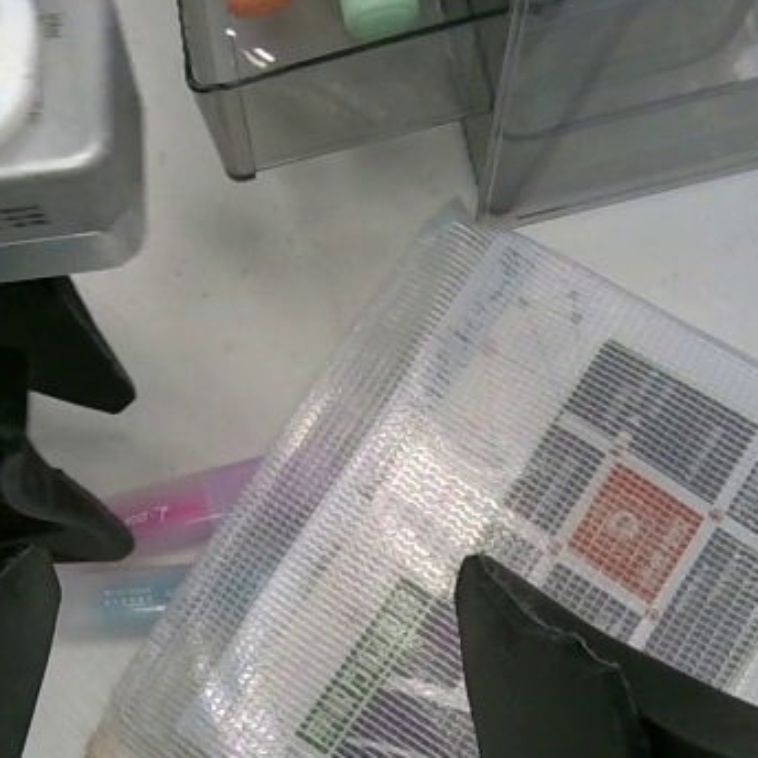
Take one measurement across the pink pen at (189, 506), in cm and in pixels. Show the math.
Physical span ≈ 2.3 cm
Endpoints: (182, 479), (199, 543)
Span in the image = sqrt((199 - 182)^2 + (543 - 479)^2) = 66 px
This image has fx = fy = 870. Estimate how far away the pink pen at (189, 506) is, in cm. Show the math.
Depth = focal length * physical span / span in the image = 870 * 2.3 / 66 = 30.3 cm
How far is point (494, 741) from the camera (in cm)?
12.5
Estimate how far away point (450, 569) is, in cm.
27.9
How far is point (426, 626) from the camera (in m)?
0.276
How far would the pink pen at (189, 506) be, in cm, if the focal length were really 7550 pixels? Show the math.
Depth = focal length * physical span / span in the image = 7550 * 2.3 / 66 = 263.1 cm
